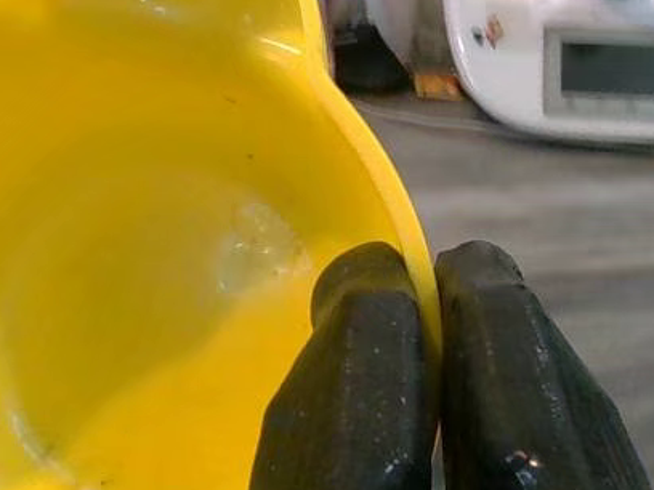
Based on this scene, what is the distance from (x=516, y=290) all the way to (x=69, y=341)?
0.357 ft

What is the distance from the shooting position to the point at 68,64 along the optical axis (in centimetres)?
13.0

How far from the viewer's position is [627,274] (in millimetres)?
364

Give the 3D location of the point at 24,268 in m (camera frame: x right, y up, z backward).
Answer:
(-0.065, -0.005, -0.145)

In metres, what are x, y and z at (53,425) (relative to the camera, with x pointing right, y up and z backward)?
(-0.059, -0.040, -0.146)

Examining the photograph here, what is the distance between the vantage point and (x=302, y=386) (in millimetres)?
67

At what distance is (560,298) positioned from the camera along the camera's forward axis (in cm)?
34.3

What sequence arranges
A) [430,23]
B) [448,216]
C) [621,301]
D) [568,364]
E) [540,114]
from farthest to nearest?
[430,23] > [540,114] > [448,216] > [621,301] > [568,364]

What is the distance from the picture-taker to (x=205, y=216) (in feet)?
0.47

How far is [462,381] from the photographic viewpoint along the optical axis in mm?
67

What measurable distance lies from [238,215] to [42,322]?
0.05m

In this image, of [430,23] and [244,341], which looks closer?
[244,341]

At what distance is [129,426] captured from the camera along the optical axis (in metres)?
0.14

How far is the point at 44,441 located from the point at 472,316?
4.41 inches

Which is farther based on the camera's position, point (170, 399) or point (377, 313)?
point (170, 399)

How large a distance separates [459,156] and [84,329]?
0.43 metres

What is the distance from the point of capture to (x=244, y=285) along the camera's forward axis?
0.14 metres

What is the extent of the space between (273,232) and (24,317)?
0.06m

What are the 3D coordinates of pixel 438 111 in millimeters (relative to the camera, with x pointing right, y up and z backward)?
(113, 135, -642)

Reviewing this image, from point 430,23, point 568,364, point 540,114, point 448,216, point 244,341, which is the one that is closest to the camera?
point 568,364

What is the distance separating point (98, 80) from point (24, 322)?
0.06 m

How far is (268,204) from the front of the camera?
0.14 m

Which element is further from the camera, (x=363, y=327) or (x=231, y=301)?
(x=231, y=301)
